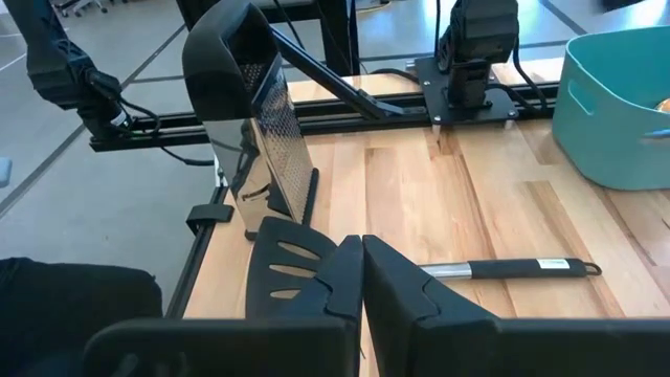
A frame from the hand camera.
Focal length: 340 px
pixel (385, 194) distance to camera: 44 cm
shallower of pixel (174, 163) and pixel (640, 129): pixel (640, 129)
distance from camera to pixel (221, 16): 28 cm
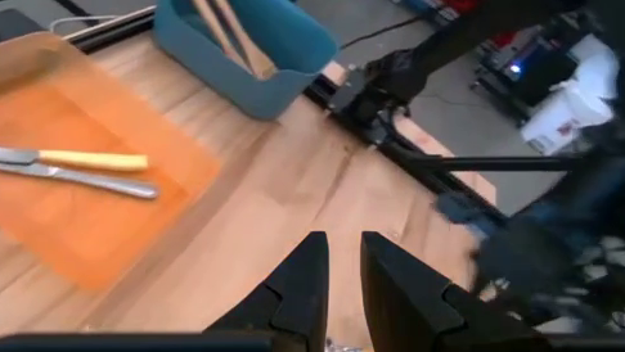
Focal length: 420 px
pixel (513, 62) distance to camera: 405 cm
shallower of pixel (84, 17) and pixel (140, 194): pixel (140, 194)
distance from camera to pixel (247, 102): 64 cm
